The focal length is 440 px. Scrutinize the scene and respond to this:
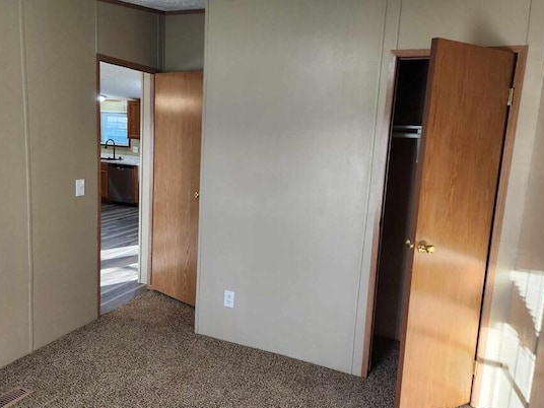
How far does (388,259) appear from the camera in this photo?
3.46 meters

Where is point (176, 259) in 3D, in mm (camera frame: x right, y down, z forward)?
(-840, 483, 3810)

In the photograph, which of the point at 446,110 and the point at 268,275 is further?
the point at 268,275

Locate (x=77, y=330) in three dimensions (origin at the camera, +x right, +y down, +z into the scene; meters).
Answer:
(-1.42, 0.92, 3.16)

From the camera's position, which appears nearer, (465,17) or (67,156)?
(465,17)

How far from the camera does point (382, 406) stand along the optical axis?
2.50 metres

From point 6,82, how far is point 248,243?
175 centimetres

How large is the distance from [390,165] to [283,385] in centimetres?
175

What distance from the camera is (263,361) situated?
2.89 metres

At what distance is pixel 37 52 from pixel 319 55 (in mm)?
1726

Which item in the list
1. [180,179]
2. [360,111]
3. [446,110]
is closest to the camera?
[446,110]

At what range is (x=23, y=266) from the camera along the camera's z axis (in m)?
2.70

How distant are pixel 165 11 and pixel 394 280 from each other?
9.29 feet

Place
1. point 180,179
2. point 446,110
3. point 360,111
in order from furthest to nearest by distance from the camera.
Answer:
1. point 180,179
2. point 360,111
3. point 446,110

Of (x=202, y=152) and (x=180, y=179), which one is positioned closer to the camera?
(x=202, y=152)

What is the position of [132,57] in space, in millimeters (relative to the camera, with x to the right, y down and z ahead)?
(-1089, -1143, 3383)

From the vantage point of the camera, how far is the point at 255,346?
307cm

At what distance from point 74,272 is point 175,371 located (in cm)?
107

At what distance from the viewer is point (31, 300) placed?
2.79 metres

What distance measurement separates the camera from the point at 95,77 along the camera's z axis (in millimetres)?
3099

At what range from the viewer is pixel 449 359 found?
2.43 meters

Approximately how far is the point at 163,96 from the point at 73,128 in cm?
95

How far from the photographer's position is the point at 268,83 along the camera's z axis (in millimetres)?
2800
